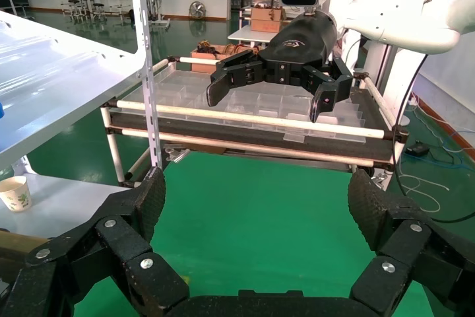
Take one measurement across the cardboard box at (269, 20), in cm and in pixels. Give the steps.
Actual size: about 38.3 cm
Opposite edges: (251, 20), (282, 20)
Apparent size = 282 - 251 = 31 px
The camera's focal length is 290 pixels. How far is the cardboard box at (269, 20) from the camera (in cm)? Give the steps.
Depth = focal length * actual size / apparent size = 290 * 38.3 / 31 = 358.3 cm
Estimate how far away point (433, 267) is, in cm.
10.0
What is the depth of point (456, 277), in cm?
9.5
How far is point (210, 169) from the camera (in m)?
0.797
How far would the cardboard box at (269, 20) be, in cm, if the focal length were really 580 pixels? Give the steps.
Depth = focal length * actual size / apparent size = 580 * 38.3 / 31 = 716.6 cm
